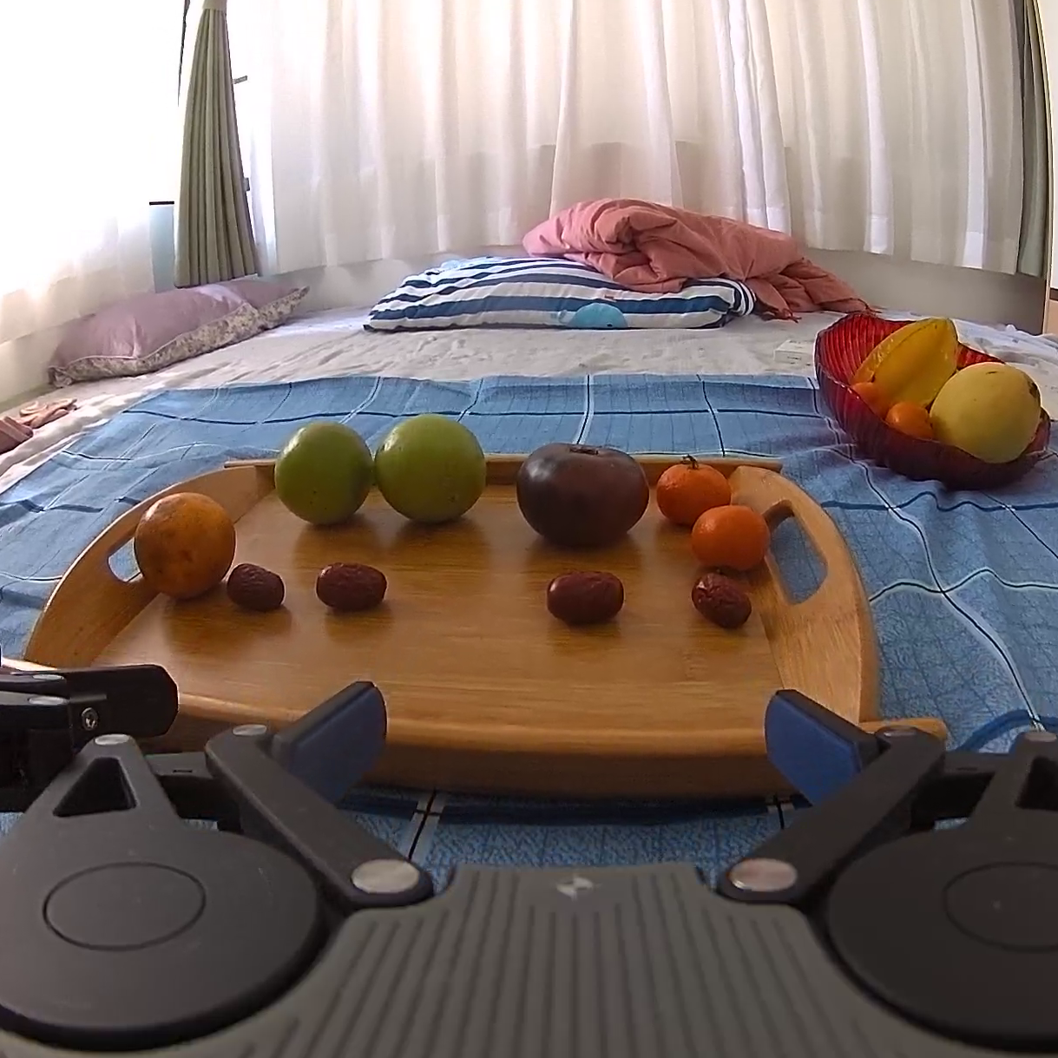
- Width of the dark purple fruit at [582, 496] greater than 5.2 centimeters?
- yes
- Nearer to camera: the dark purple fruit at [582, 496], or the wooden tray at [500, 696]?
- the wooden tray
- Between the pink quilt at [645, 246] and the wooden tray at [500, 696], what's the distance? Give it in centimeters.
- 101.9 centimeters
